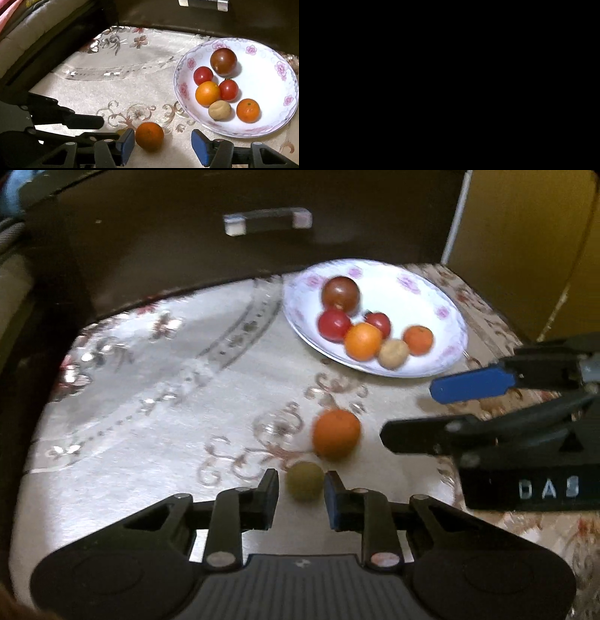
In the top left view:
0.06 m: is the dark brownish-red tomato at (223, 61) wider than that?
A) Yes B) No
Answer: B)
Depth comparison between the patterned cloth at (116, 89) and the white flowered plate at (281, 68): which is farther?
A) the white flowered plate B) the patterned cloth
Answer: B)
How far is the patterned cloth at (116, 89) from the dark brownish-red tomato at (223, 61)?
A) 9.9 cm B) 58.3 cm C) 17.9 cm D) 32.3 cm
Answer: C)
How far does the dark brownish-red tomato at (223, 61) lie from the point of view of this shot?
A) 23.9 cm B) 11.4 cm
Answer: A)
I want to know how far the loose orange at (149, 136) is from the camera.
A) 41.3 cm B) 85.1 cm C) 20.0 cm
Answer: C)
